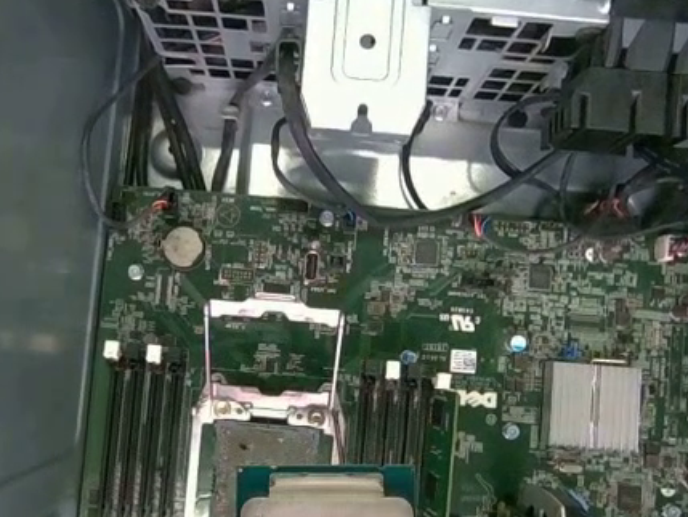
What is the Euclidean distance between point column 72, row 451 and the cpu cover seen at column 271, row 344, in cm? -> 10.9 cm
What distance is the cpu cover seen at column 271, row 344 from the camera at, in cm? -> 31.6 cm
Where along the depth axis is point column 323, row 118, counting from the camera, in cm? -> 24.9 cm
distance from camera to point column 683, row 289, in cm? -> 33.5 cm
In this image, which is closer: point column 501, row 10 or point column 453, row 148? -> Point column 501, row 10
